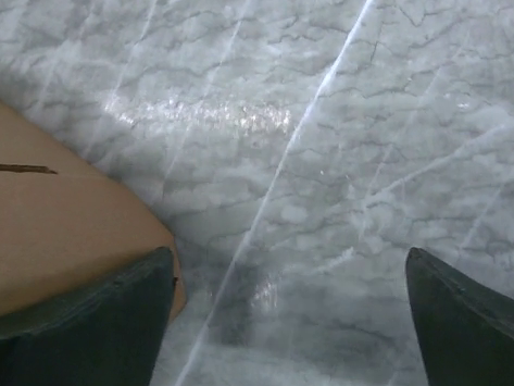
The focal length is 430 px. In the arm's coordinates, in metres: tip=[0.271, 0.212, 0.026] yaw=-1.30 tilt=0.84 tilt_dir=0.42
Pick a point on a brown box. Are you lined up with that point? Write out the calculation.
Brown box: at (40, 224)
Going straight down, the gripper lands at: (297, 252)
Offset right in the image ≈ -0.059 m
Offset up in the image ≈ 0.015 m
Image right, in the arm's axes = (cos(yaw), sin(yaw)) = (cos(-1.30), sin(-1.30)) = (0.267, -0.964)
Image up, in the arm's axes = (-sin(yaw), cos(yaw)) = (0.964, 0.267)
Move = offset right × image right + offset up × image up = -0.059 × (0.267, -0.964) + 0.015 × (0.964, 0.267) = (-0.001, 0.061) m
New position = tip + move = (0.271, 0.212) + (-0.001, 0.061) = (0.270, 0.273) m
Distance to move = √((-0.001)² + 0.061²) = 0.061 m
Lined up (within 0.02 m)? 0.061 ≥ 0.02, so no
